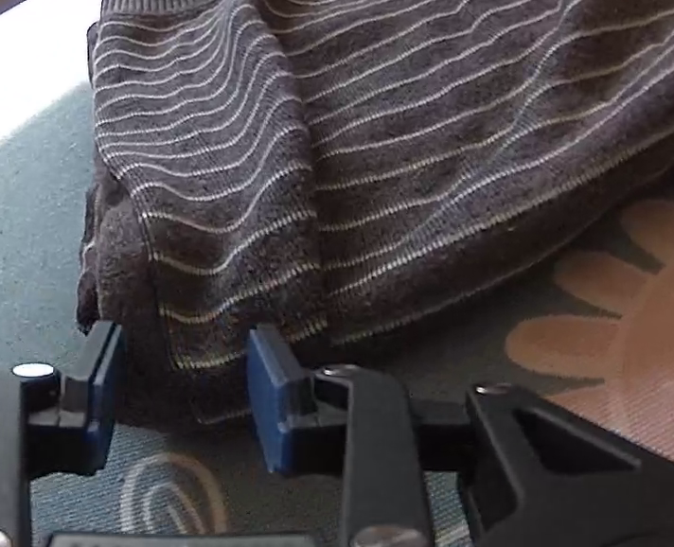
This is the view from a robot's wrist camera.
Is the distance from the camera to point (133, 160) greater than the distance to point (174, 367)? yes
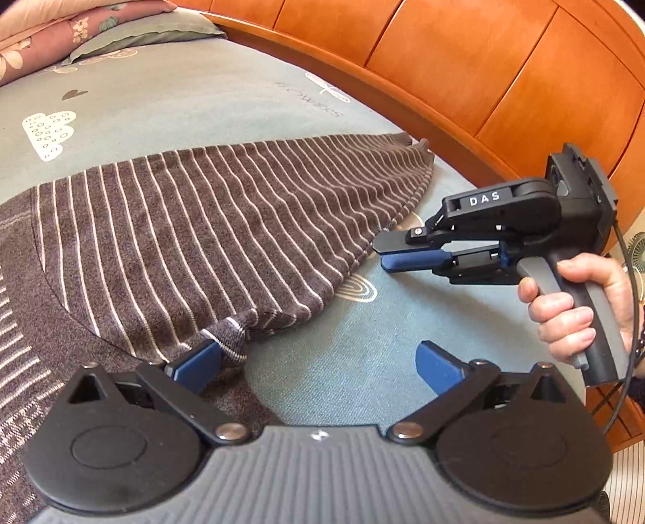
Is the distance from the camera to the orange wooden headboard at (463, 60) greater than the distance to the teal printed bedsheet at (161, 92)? yes
